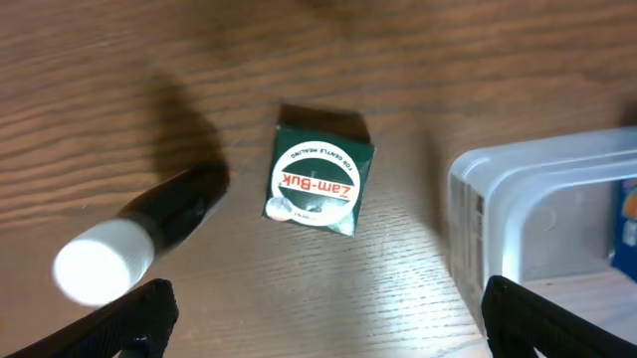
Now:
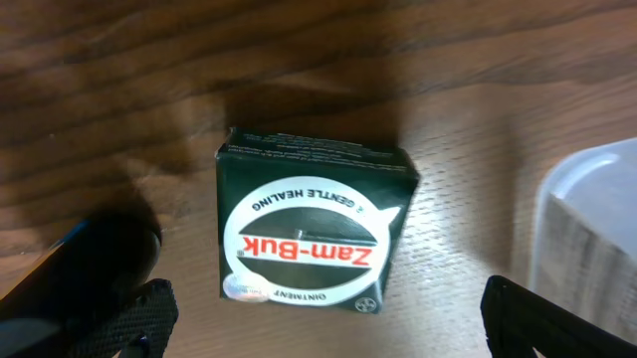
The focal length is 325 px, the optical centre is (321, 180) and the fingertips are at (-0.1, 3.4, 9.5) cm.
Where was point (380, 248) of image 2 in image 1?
[355, 187]
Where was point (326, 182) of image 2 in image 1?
[330, 145]
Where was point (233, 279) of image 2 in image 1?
[272, 201]
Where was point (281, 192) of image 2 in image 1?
[306, 148]
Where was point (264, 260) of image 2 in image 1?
[292, 189]
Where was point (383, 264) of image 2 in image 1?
[356, 199]
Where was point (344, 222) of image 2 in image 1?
[337, 169]
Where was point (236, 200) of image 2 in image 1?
[283, 151]
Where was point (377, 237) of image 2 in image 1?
[353, 180]
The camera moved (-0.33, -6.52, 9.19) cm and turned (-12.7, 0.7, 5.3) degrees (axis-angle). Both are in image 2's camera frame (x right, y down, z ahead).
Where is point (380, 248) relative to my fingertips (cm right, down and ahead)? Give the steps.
Match in image 1: (355, 187)
Lens distortion: small
With the camera's turn undone = (355, 187) rotated by (12.7, -0.7, -5.3) degrees = (349, 111)
Shift in y = 111 − 248 = -137 px
Pixels from centre = 111 − 180 = -69 px
Depth = (focal length × move down − pixels from centre × move ahead) / shift = (325 × (-6.52) − (-69) × 9.19) / (-137) = (-2119 − (-634.11)) / (-137) = -1484.89 / (-137) = 10.8 cm
Right of the camera = (x − centre x) × depth / focal length = (380 − 321) × 10.8 / 325 = 2.0 cm
Down from the camera = (y − centre y) × depth / focal length = (248 − 180) × 10.8 / 325 = 2.3 cm
From the fingertips = (right, down, depth) − fingertips = (2.0, 2.3, 10.8) − (-0.1, 3.4, 9.5) = (2.1, -1.1, 1.3) cm
Between the fingers? no
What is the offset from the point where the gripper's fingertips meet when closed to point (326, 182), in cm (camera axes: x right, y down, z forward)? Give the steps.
Match in image 1: (330, 145)
Lens distortion: small
With the camera's turn undone = (330, 145) rotated by (12.7, -0.7, -5.3) degrees = (319, 69)
Shift in y = 69 − 182 = -113 px
Pixels from centre = 69 − 180 = -111 px
Depth = (focal length × move down − pixels from centre × move ahead) / shift = (325 × (-6.52) − (-111) × 9.19) / (-113) = (-2119 − (-1020.09)) / (-113) = -1098.91 / (-113) = 9.7 cm
Right of the camera = (x − centre x) × depth / focal length = (326 − 321) × 9.7 / 325 = 0.1 cm
Down from the camera = (y − centre y) × depth / focal length = (182 − 180) × 9.7 / 325 = 0.1 cm
From the fingertips = (right, down, depth) − fingertips = (0.1, 0.1, 9.7) − (-0.1, 3.4, 9.5) = (0.2, -3.3, 0.2) cm
Between the fingers? no
